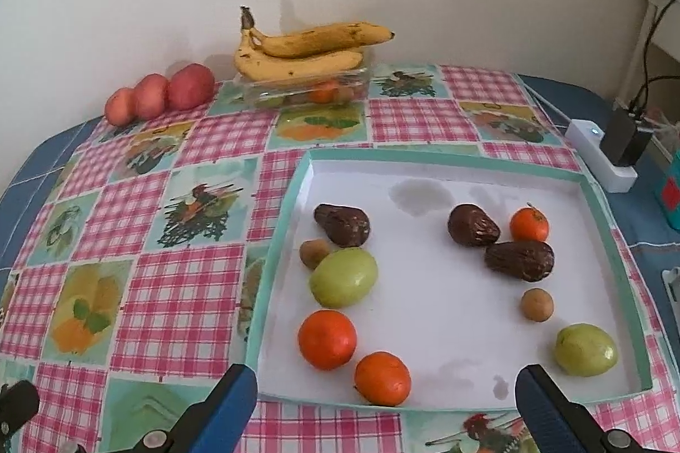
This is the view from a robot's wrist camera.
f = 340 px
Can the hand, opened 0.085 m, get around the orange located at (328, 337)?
Yep
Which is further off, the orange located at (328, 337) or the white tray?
The white tray
